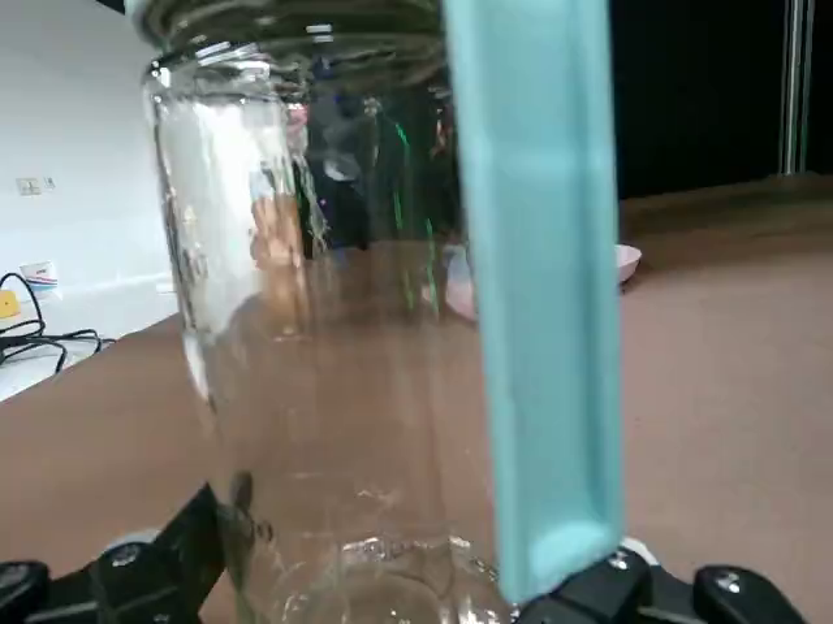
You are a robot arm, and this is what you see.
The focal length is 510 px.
With respect to the gripper, is the jar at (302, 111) located on the left or on the right? Reply in plain English. It's left for the jar.
Give the depth of the jar relative to the camera. A rough figure will do. Reply in plain English. Maybe 9cm.
